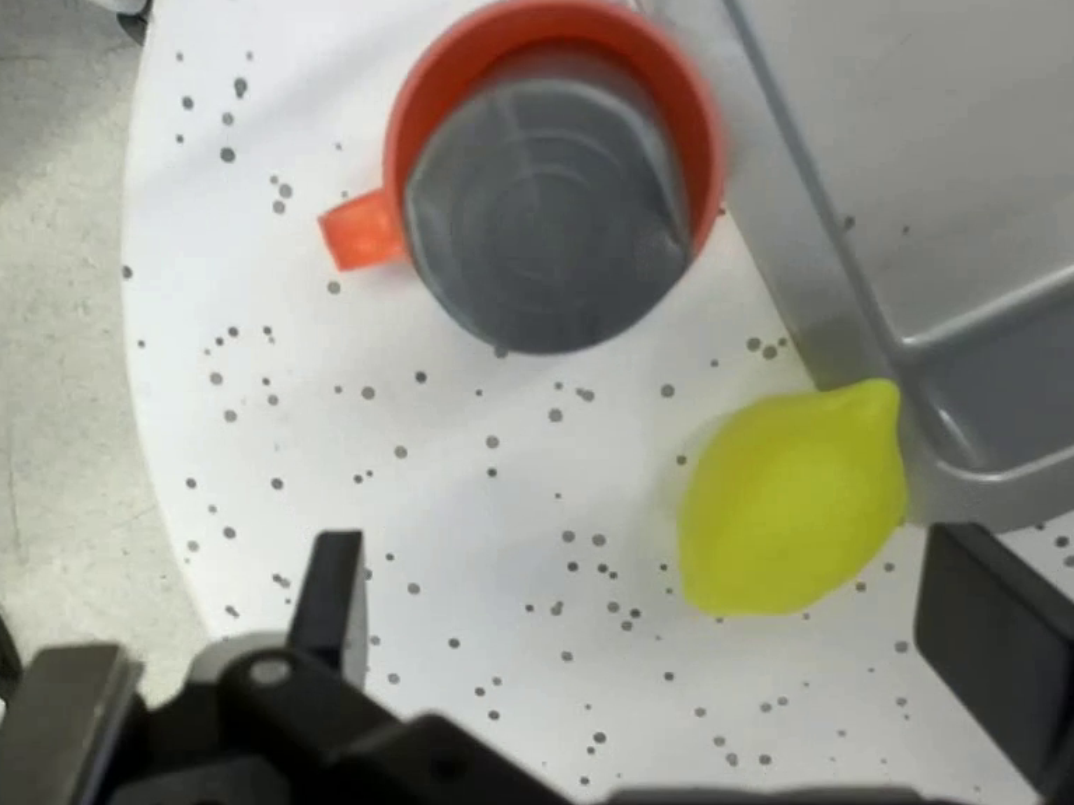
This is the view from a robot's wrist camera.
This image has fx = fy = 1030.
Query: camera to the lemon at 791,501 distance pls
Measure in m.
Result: 0.201
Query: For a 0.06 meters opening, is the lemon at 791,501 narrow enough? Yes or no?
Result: yes
